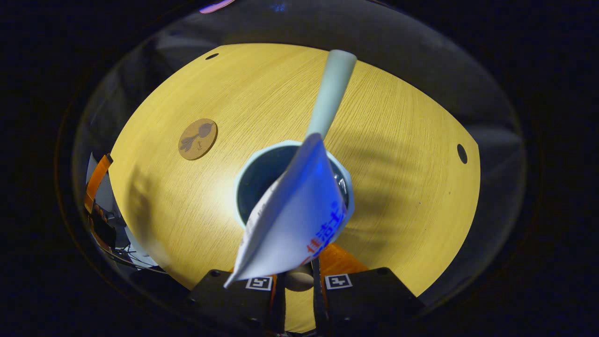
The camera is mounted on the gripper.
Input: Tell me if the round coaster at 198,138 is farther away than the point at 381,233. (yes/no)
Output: yes
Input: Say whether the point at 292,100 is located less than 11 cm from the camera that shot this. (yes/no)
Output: no
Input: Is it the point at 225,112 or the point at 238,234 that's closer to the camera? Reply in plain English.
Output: It's the point at 238,234.
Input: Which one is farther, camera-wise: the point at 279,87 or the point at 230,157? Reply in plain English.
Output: The point at 279,87 is the more distant one.
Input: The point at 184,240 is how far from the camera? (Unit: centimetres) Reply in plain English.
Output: That's 16.8 cm.
